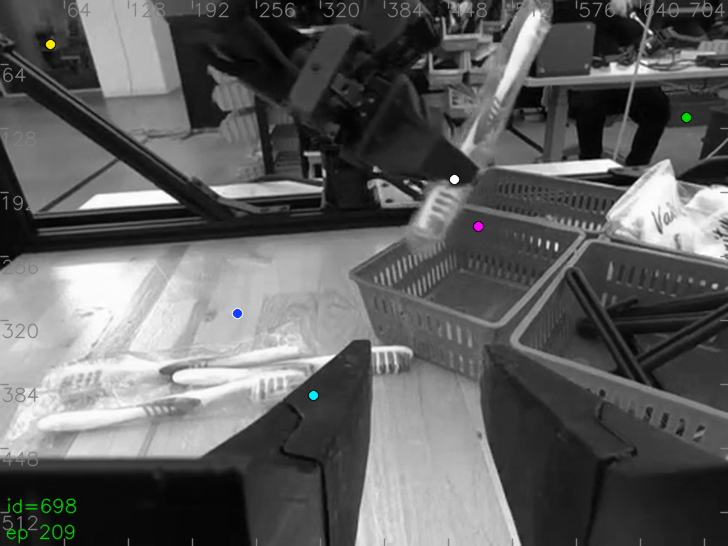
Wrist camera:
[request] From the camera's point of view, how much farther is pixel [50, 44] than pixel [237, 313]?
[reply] Roughly 421.2 cm
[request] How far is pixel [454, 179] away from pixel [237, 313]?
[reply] Roughly 20.3 cm
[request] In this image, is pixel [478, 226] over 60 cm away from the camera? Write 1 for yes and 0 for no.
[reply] 0
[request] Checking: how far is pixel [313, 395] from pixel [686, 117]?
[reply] Roughly 415.4 cm
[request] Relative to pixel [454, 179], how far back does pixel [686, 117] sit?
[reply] Roughly 304.9 cm
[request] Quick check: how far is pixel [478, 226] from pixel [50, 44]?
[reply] Roughly 557.7 cm
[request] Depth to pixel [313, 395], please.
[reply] Roughly 7.6 cm
